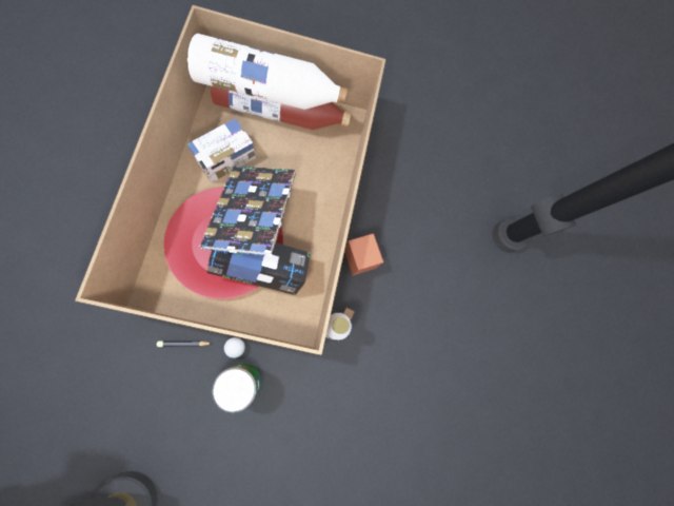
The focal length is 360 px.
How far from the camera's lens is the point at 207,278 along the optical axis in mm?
750

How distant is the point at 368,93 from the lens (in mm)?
837

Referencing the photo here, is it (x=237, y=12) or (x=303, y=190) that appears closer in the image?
(x=303, y=190)

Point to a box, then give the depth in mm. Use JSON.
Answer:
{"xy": [263, 269], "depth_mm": 672}

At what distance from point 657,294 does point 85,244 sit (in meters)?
1.33

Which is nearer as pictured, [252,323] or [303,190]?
[252,323]

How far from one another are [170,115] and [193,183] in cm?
14.8

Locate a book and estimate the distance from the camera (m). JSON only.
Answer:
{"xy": [250, 211], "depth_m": 0.675}

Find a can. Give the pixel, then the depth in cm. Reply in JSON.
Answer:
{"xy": [236, 387], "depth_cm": 61.9}

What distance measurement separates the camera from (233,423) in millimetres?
706

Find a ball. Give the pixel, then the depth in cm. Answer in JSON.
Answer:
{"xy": [234, 347], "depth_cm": 70.0}

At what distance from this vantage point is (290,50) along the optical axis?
761 millimetres

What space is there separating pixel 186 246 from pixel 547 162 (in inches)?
35.88

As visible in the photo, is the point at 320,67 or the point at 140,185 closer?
the point at 140,185

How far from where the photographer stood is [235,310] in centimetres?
75.1

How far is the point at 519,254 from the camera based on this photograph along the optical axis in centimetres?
86.2

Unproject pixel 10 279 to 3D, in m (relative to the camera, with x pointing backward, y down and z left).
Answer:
(-0.715, 0.054, 0.656)

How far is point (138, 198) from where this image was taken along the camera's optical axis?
671mm

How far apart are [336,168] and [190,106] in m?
0.35

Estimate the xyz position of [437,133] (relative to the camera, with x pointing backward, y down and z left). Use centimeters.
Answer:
(-91.0, -30.5, -25.7)

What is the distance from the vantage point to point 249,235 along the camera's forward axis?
0.65 metres
